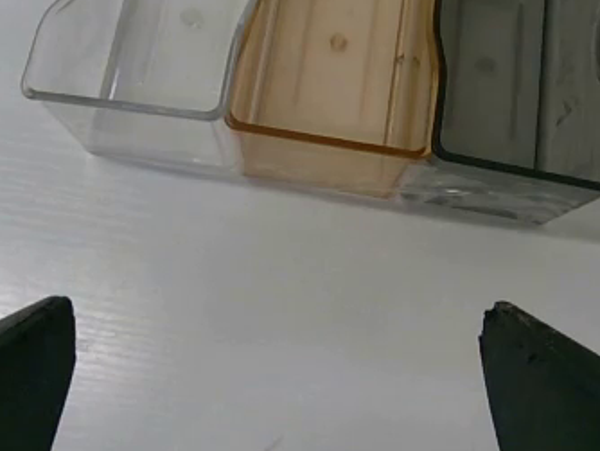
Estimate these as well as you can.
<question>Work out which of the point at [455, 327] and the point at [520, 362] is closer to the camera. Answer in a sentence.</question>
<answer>The point at [520, 362] is closest.</answer>
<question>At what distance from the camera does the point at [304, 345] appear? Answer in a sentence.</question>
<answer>That's 31.0 cm.</answer>
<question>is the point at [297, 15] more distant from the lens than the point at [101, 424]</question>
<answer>Yes.</answer>
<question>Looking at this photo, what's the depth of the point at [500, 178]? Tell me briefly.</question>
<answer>27.4 cm.</answer>
